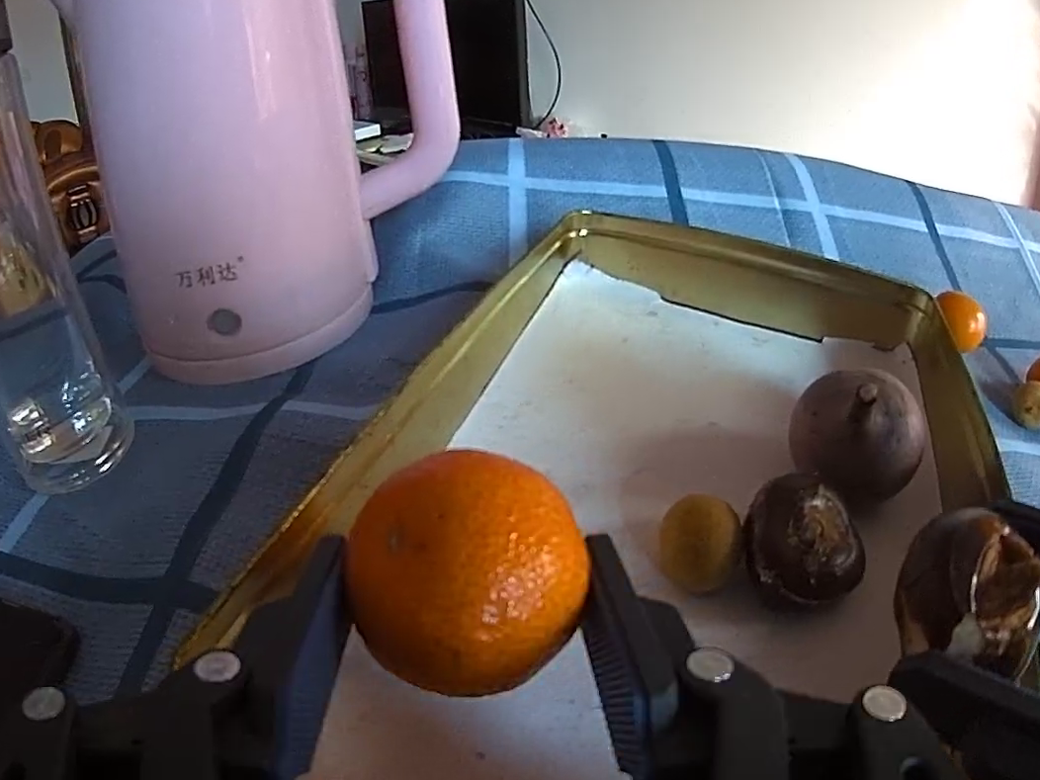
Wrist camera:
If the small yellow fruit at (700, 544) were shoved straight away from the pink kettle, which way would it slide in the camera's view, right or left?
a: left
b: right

b: right

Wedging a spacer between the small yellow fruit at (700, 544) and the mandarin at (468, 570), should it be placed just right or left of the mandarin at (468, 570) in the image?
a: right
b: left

a: right

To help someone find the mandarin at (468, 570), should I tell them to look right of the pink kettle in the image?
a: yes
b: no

a: yes

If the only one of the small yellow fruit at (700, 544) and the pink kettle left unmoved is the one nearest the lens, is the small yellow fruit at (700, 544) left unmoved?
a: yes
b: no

a: yes

